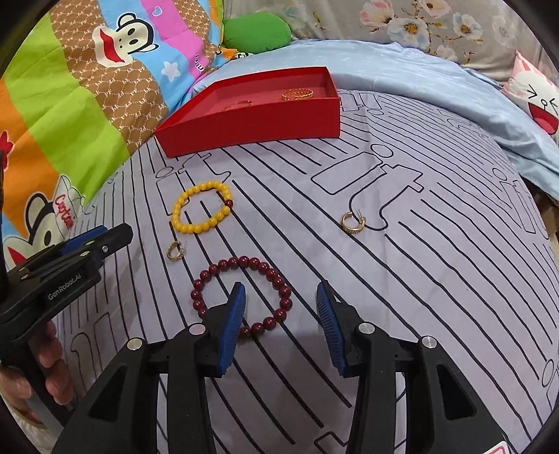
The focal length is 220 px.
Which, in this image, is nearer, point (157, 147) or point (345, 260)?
point (345, 260)

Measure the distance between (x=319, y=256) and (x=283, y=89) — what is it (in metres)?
0.39

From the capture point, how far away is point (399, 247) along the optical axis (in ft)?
0.44

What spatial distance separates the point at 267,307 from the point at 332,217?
81 mm

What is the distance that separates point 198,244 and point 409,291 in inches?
6.25

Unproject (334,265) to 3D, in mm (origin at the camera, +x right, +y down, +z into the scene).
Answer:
(35, 20, 138)

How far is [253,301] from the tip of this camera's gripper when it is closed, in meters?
0.02

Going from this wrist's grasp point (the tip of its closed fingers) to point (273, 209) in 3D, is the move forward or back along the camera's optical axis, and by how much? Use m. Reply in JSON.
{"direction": "forward", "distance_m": 0.045}

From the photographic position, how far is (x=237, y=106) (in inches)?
13.88

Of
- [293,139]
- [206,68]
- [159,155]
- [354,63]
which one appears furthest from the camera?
[206,68]

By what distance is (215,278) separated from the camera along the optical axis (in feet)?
0.48

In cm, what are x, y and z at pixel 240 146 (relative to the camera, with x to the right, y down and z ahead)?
(-5.0, -10.9, 24.7)

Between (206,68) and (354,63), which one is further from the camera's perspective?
(206,68)

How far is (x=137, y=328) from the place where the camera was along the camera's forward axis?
0.419 feet

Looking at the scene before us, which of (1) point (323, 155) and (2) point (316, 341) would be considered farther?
(1) point (323, 155)

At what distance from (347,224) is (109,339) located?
0.716 feet

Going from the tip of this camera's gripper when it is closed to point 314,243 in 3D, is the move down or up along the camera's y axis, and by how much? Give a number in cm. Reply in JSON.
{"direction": "up", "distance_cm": 3.1}

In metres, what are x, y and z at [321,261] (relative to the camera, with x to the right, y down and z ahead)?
(0.027, 0.017, 0.142)

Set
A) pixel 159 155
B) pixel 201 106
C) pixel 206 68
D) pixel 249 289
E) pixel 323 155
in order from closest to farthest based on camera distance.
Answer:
1. pixel 249 289
2. pixel 323 155
3. pixel 159 155
4. pixel 201 106
5. pixel 206 68

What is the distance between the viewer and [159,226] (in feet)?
0.62

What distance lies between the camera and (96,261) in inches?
4.23

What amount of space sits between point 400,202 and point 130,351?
197 millimetres

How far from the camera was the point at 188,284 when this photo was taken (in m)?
0.15

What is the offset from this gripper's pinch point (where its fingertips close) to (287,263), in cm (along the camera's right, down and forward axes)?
(0.4, -1.8, 1.6)

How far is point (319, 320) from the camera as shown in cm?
11.8

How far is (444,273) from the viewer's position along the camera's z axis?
0.12 meters
